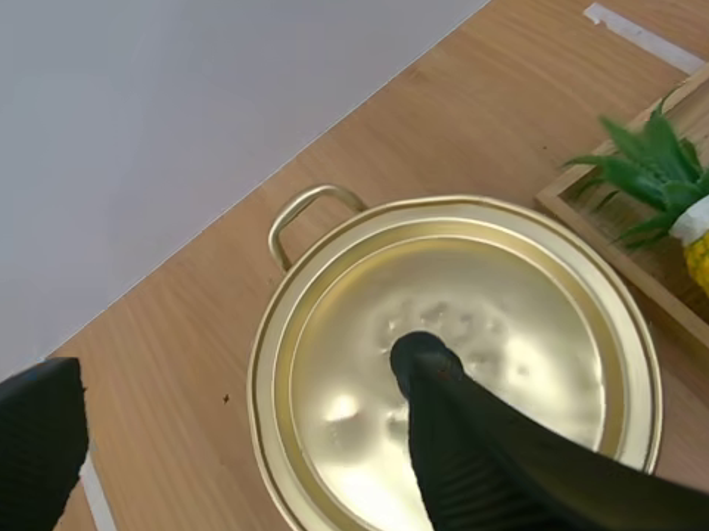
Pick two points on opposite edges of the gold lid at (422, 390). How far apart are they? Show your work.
Real span ~ 17.1 cm
Endpoints: (265, 483), (616, 277)
Span in pixels = sqrt((616 - 265)**2 + (483 - 277)**2) = 407 px
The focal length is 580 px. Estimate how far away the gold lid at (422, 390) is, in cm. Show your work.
Distance = focal length * real span / span in pixels = 580 * 17.1 / 407 = 24.4 cm
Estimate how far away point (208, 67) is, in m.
0.324
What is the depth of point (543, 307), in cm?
24.1
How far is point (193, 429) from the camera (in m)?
0.353
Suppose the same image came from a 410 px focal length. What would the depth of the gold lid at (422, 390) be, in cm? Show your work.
Distance = focal length * real span / span in pixels = 410 * 17.1 / 407 = 17.2 cm
